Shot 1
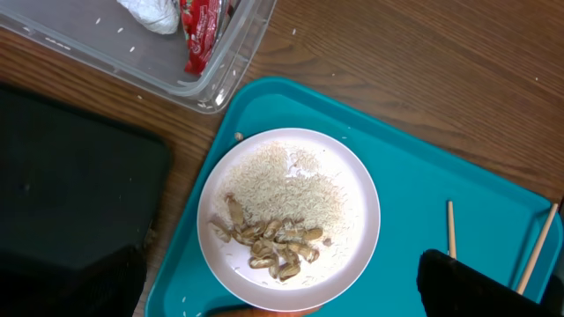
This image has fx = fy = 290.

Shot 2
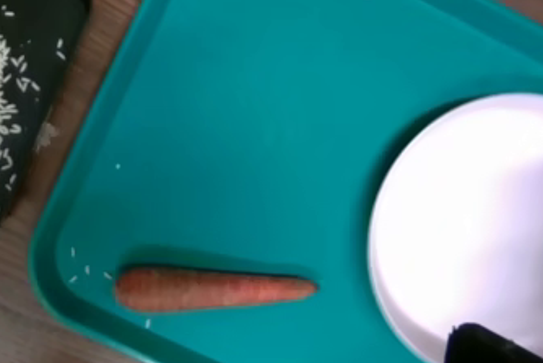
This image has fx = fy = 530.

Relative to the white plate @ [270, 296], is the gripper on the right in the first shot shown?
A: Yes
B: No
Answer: A
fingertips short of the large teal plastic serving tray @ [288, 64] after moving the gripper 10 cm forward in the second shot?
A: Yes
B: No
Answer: A
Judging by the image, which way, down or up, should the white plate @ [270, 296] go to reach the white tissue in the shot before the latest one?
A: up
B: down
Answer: A
